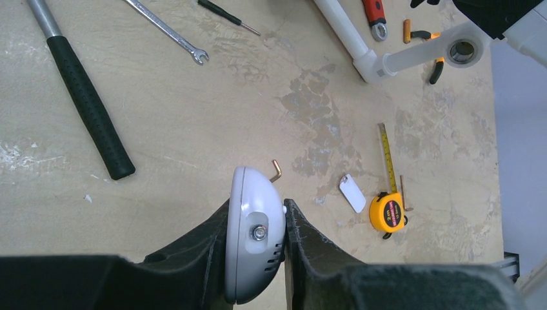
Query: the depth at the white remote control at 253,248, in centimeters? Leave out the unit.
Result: 10.3
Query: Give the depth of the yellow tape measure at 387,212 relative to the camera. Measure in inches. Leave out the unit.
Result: 16.1
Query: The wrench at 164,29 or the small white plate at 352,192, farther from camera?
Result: small white plate
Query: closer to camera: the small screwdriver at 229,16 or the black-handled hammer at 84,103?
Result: black-handled hammer
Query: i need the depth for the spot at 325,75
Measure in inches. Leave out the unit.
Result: 15.6
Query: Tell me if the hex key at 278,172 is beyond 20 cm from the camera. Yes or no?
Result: yes
